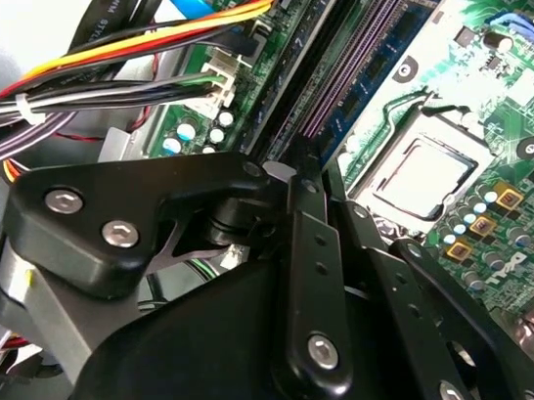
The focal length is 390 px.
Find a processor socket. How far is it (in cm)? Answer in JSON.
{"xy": [426, 167], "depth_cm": 17.9}
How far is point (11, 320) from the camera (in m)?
0.080
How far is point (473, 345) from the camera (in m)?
0.097
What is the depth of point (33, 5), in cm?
16.1
